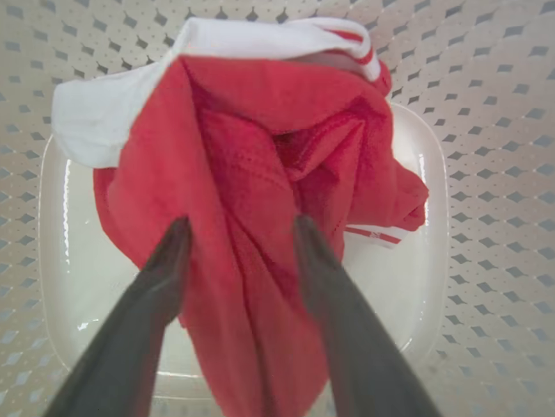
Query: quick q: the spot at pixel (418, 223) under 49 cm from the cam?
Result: Yes
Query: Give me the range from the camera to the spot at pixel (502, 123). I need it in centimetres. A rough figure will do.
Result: 16 cm
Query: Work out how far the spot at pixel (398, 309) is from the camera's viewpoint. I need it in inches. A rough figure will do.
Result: 9 in
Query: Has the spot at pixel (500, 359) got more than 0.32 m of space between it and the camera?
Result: No
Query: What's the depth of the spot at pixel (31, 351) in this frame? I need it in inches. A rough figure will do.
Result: 6 in
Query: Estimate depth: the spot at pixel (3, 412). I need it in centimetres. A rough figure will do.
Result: 14 cm
